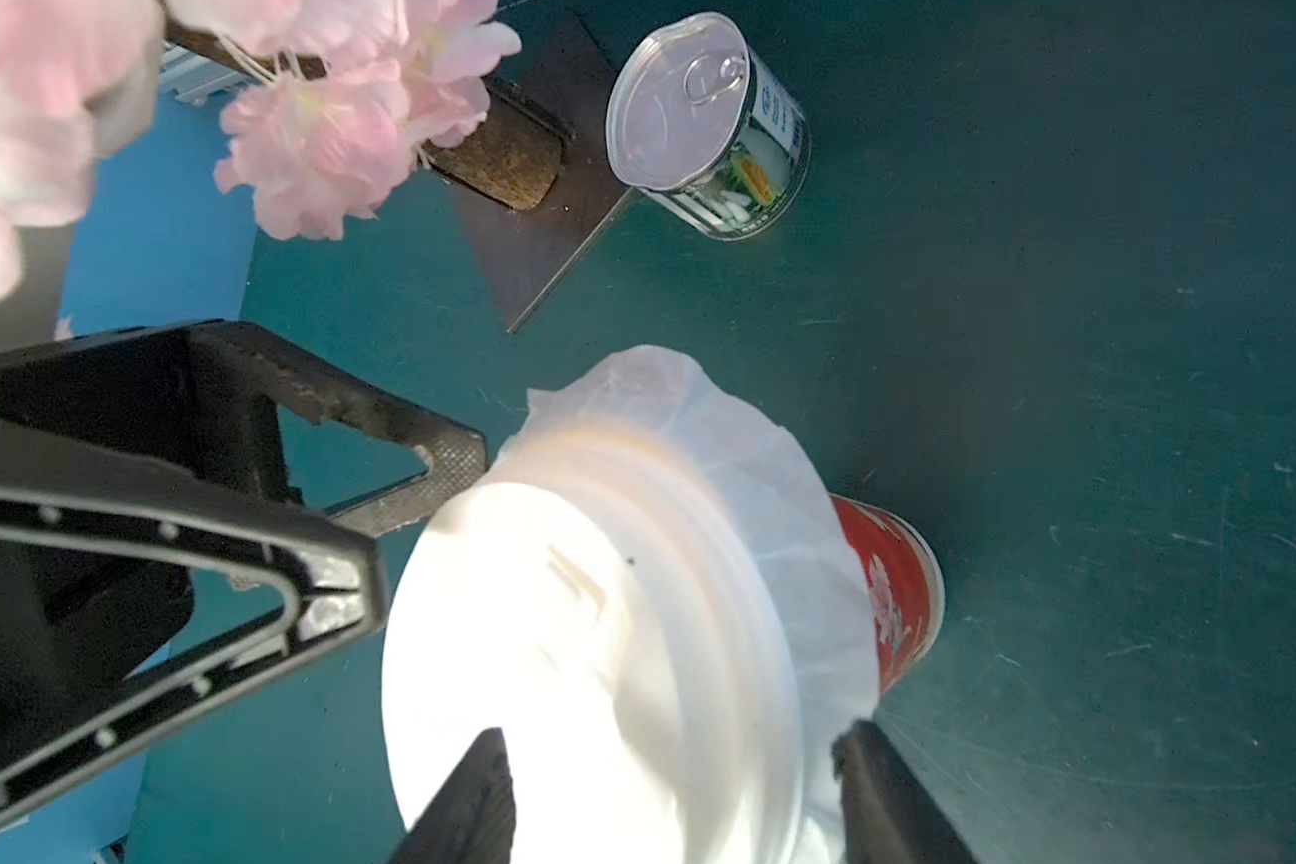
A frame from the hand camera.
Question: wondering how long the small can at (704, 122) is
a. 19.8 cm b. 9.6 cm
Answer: b.

